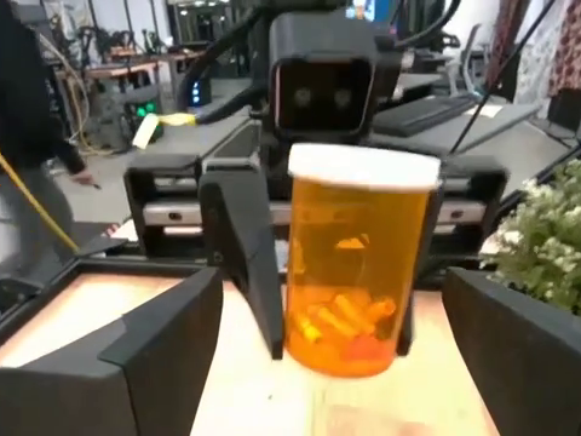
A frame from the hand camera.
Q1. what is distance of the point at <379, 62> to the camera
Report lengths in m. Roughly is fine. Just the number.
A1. 0.17

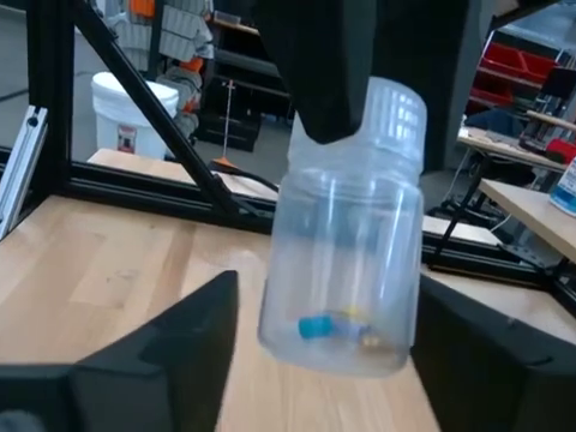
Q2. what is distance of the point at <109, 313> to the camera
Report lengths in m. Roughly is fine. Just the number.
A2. 0.33

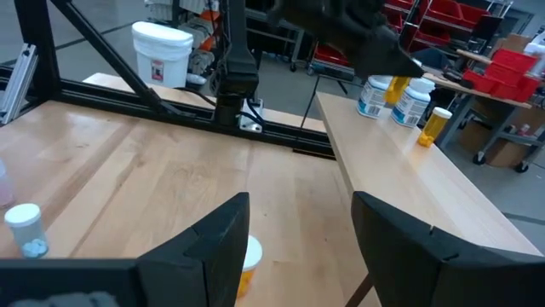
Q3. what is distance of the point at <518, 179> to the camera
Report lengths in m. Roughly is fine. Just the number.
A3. 2.98

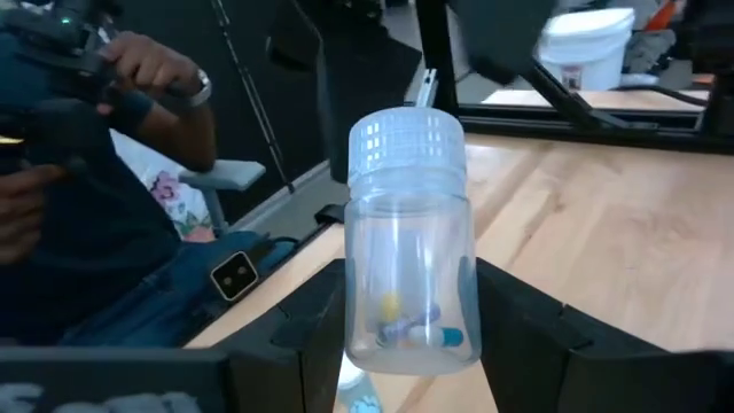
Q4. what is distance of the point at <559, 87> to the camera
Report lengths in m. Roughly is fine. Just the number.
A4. 0.49

